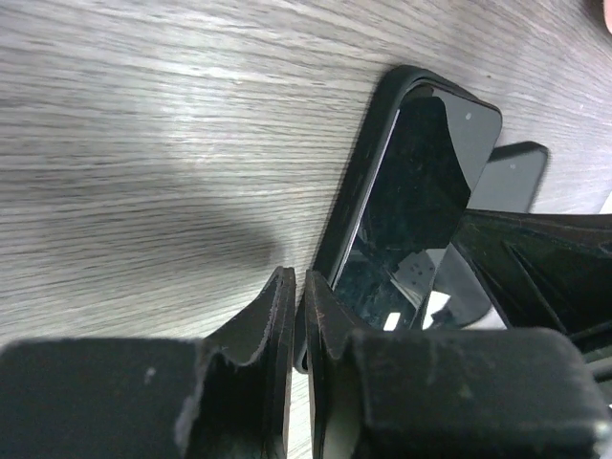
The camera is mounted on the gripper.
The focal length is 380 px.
(1) Give me the depth of the point at (97,193).
Solution: 9.7 centimetres
(2) Find the depth of the point at (329,23).
Solution: 11.9 centimetres
(3) Identify whichever of the point at (229,164) and the point at (526,192) lies farther from the camera.
Solution: The point at (526,192)
(4) Quick one: depth of the point at (305,65)?
Solution: 12.0 centimetres
